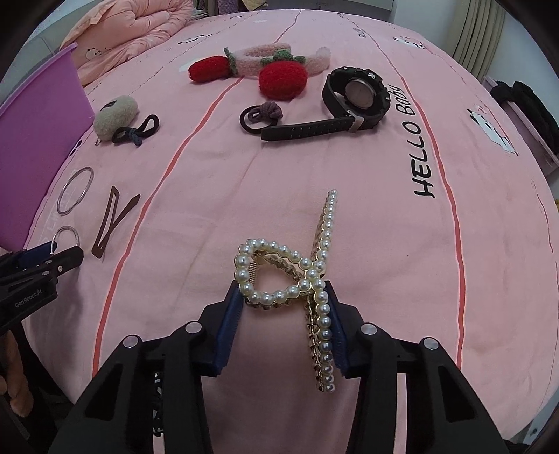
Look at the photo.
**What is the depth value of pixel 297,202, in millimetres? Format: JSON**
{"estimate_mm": 142}

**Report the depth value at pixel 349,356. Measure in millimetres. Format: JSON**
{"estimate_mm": 64}

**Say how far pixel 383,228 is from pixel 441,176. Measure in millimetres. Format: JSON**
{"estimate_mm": 95}

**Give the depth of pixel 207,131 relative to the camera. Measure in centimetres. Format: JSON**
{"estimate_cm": 18.2}

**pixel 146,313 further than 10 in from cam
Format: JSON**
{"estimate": false}

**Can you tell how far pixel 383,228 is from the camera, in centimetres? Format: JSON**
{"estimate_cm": 13.1}

